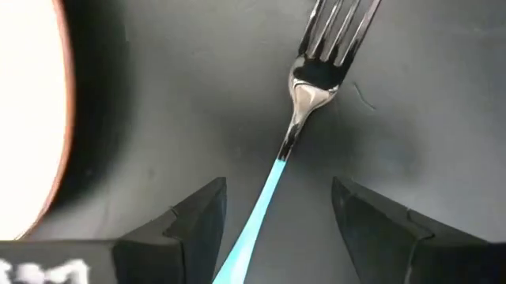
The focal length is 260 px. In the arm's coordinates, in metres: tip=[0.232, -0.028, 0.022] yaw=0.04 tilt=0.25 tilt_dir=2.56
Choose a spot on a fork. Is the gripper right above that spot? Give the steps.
Fork: at (317, 75)
Going straight down, the gripper lands at: (285, 165)
Gap right in the picture ≈ 0.014 m
Gap up in the picture ≈ 0.047 m
Picture right, in the arm's axes = (cos(yaw), sin(yaw)) = (cos(0.04), sin(0.04)) = (0.999, 0.040)
Picture up, in the arm's axes = (-sin(yaw), cos(yaw)) = (-0.040, 0.999)
Move = gap right × picture right + gap up × picture up = 0.014 × (0.999, 0.040) + 0.047 × (-0.040, 0.999) = (0.012, 0.048) m
Goal = tip + move = (0.232, -0.028) + (0.012, 0.048) = (0.244, 0.020) m
Length of the move = √(0.012² + 0.048²) = 0.049 m
Lined up (within 0.02 m)? 0.049 ≥ 0.02, so no
